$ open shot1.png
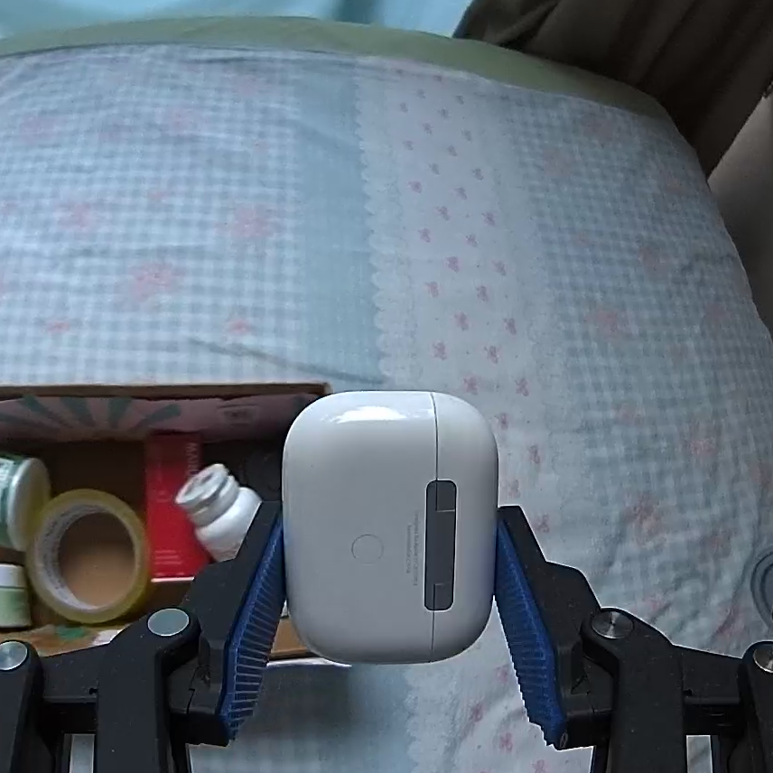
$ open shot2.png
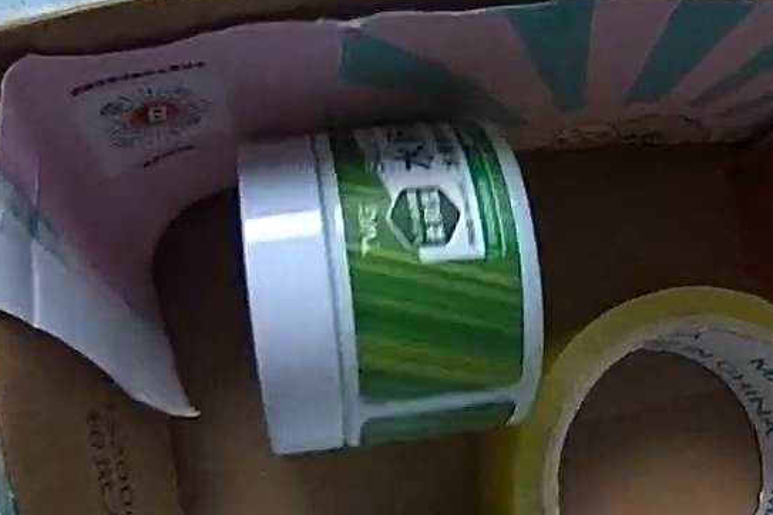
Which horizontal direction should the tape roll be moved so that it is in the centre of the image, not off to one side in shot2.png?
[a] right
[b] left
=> [b] left
